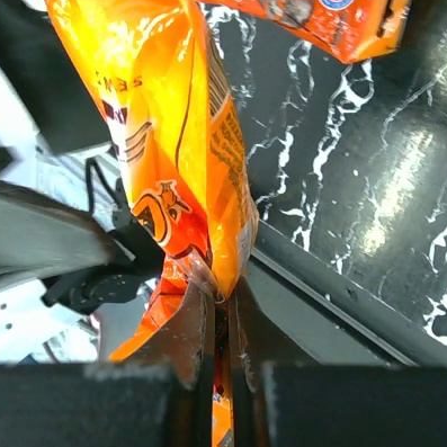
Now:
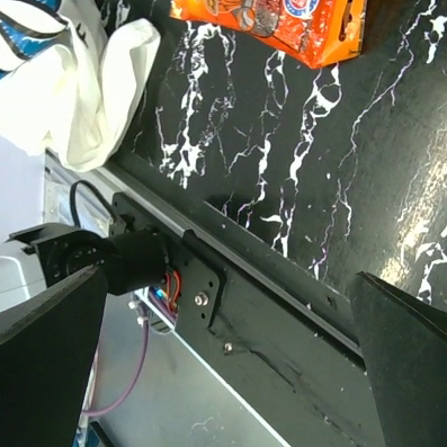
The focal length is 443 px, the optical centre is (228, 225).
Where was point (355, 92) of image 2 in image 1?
[388, 89]
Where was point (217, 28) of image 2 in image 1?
[235, 12]
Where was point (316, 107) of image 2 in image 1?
[345, 102]
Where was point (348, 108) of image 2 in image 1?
[380, 105]
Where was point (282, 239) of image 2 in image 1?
[303, 233]
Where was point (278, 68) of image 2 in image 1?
[303, 58]
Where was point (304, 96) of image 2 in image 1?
[331, 89]
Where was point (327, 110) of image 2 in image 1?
[356, 106]
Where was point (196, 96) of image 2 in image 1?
hidden
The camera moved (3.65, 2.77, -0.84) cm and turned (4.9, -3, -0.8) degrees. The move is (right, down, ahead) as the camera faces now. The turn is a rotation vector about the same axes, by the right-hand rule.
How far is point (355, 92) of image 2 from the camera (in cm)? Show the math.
Match in image 1: (388, 89)
Lens distortion: small
Without the rotation = (388, 89) rotated by (-4.9, 3, 0.8) degrees = (412, 130)
Shift in x = 412 - 355 = 57 px
Pixels from centre = 412 - 228 = 184 px
Depth = (focal length * move right - pixels from centre * move ahead) / shift = (443 * 3.65 - 184 * (-0.84)) / 57 = (1616.95 - (-154.56)) / 57 = 1771.51 / 57 = 31.1 cm
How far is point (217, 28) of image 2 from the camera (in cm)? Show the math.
Match in image 1: (235, 12)
Lens distortion: small
Without the rotation = (235, 12) rotated by (-4.9, 3, 0.8) degrees = (260, 57)
Shift in x = 260 - 217 = 43 px
Pixels from centre = 260 - 228 = 32 px
Depth = (focal length * move right - pixels from centre * move ahead) / shift = (443 * 3.65 - 32 * (-0.84)) / 43 = (1616.95 - (-26.88)) / 43 = 1643.83 / 43 = 38.2 cm
